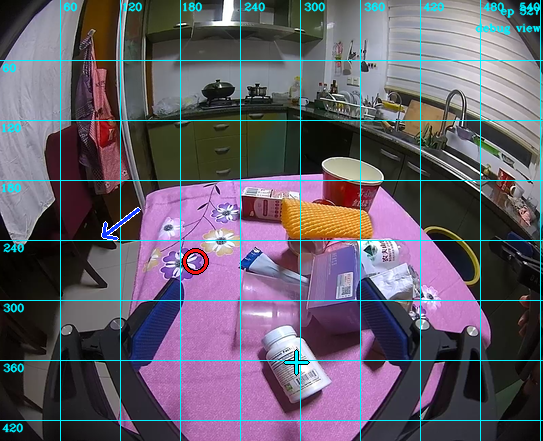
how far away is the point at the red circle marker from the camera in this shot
32.6 centimeters
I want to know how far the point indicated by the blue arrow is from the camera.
119.7 centimeters
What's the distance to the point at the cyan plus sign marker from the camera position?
16.6 centimeters
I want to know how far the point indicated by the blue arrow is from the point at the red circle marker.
143.4 centimeters
